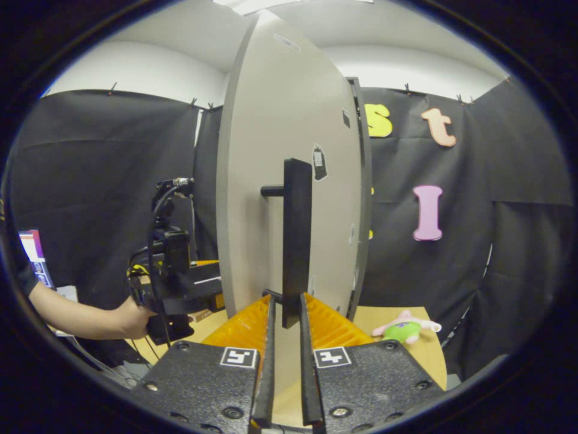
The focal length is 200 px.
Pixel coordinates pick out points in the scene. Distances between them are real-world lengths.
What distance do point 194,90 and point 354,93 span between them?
3.981ft

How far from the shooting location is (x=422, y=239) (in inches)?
28.82

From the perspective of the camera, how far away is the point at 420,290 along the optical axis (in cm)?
72.7

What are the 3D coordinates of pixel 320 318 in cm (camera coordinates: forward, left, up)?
(9.8, -1.9, -6.8)

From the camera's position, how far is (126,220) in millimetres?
771

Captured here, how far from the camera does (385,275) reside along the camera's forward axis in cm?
80.4

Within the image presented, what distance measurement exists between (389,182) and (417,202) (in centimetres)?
17.1

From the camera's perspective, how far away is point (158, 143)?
83.8 centimetres

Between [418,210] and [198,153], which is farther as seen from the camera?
[198,153]

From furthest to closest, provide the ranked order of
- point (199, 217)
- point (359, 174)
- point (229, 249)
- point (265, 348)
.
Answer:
point (199, 217) → point (359, 174) → point (229, 249) → point (265, 348)

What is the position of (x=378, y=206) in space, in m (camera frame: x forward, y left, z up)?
(0.821, -0.412, 0.057)

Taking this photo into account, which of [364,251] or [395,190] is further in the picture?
[395,190]

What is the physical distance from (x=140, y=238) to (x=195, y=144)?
74.5 centimetres

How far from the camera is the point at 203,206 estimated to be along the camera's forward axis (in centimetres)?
104.5

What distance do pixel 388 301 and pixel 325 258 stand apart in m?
0.825

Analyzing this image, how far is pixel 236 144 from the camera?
0.114 m

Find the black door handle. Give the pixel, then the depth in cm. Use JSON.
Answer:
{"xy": [297, 240], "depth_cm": 12.6}

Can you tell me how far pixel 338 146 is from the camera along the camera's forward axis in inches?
10.04
